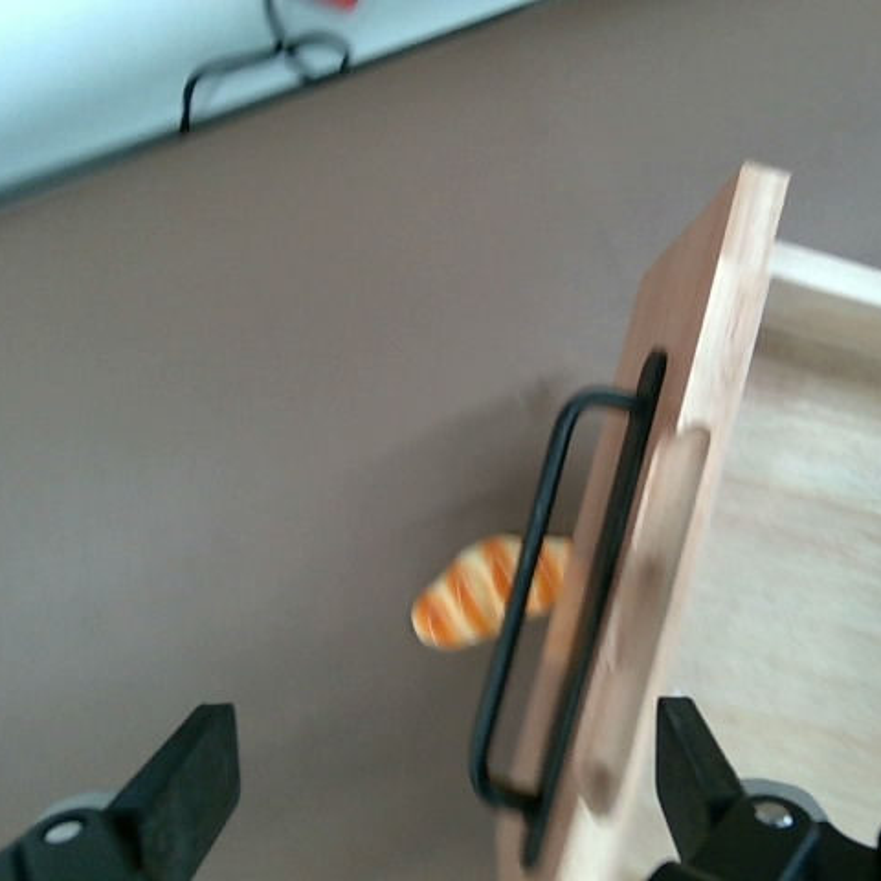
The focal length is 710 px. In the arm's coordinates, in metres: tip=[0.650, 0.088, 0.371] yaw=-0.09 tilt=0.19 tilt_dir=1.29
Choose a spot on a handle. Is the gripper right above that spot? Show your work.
Handle: pixel (536, 802)
Where the gripper would land: (460, 531)
Gap right in the picture ≈ 0.031 m
Gap up in the picture ≈ -0.079 m
Picture right, in the arm's axes = (cos(yaw), sin(yaw)) = (cos(-0.09), sin(-0.09)) = (0.996, -0.090)
Picture up, in the arm's axes = (-sin(yaw), cos(yaw)) = (0.090, 0.996)
Move = gap right × picture right + gap up × picture up = 0.031 × (0.996, -0.090) + (-0.079) × (0.090, 0.996) = (0.024, -0.081) m
New position = tip + move = (0.650, 0.088) + (0.024, -0.081) = (0.674, 0.007) m
Length of the move = √(0.024² + (-0.081)²) = 0.084 m
Lined up (within 0.02 m)? 0.084 ≥ 0.02, so no
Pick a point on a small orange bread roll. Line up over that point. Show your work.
Small orange bread roll: pixel (459, 610)
Where the gripper would land: (460, 531)
Gap right in the picture ≈ -0.001 m
Gap up in the picture ≈ -0.056 m
Picture right, in the arm's axes = (cos(yaw), sin(yaw)) = (cos(-0.09), sin(-0.09)) = (0.996, -0.090)
Picture up, in the arm's axes = (-sin(yaw), cos(yaw)) = (0.090, 0.996)
Move = gap right × picture right + gap up × picture up = -0.001 × (0.996, -0.090) + (-0.056) × (0.090, 0.996) = (-0.006, -0.056) m
New position = tip + move = (0.650, 0.088) + (-0.006, -0.056) = (0.644, 0.032) m
Length of the move = √((-0.006)² + (-0.056)²) = 0.056 m
Lined up already (within 0.02 m)? 0.056 ≥ 0.02, so no
